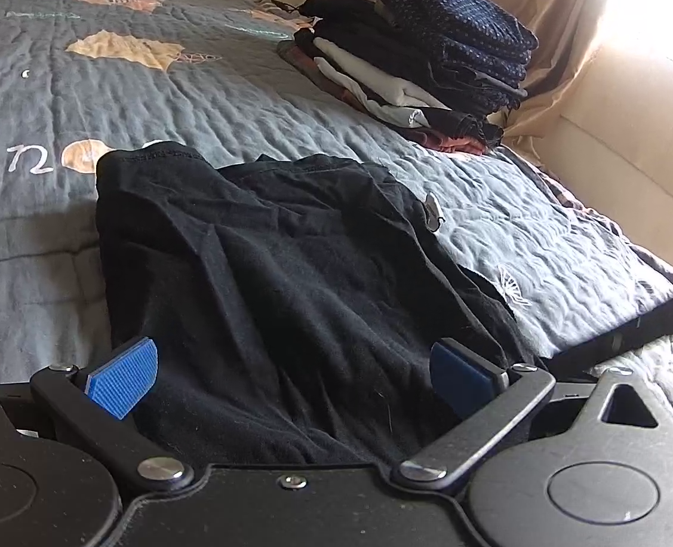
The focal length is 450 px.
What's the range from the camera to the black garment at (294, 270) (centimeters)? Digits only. 30
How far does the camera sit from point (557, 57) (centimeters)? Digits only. 124
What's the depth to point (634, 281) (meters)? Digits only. 0.55
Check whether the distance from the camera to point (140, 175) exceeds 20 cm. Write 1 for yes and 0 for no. 1
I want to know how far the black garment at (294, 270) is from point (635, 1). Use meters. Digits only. 1.54
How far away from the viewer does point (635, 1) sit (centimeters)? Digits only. 102
